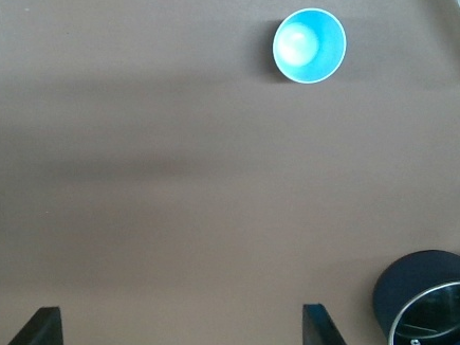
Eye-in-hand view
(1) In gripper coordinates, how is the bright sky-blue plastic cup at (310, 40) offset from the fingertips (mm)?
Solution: Right: 135 millimetres, up: 166 millimetres, forward: 352 millimetres
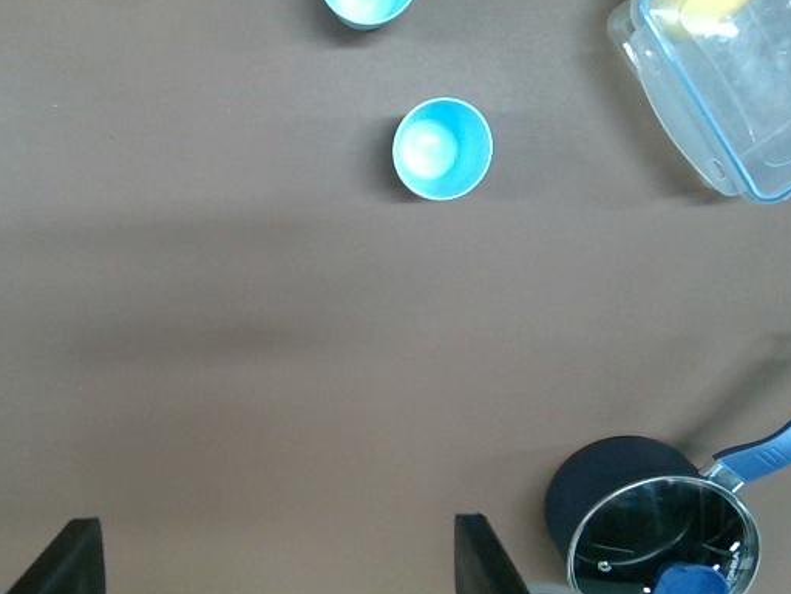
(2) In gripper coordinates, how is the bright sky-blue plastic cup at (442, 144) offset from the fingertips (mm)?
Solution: Right: 122 millimetres, up: 158 millimetres, forward: 384 millimetres
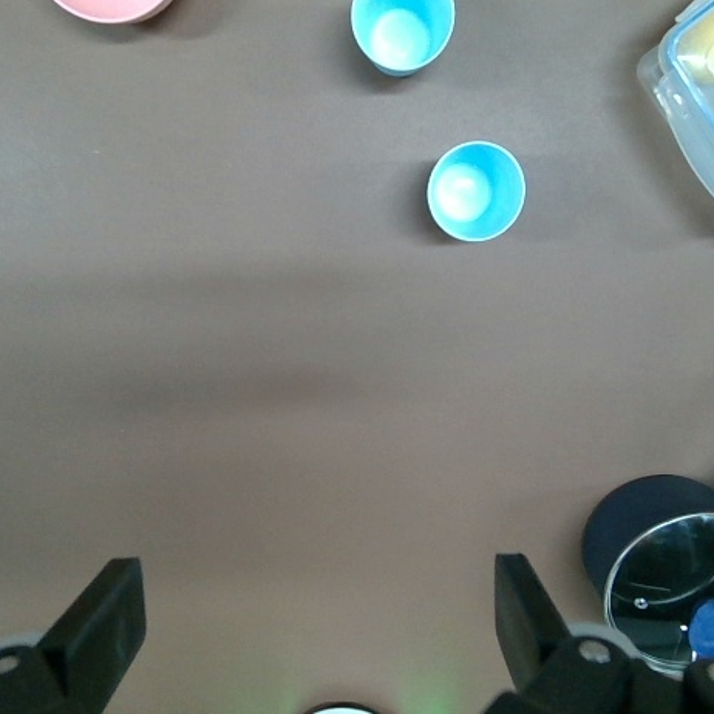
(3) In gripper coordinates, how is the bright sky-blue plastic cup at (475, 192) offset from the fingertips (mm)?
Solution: Right: 117 millimetres, up: 153 millimetres, forward: 394 millimetres
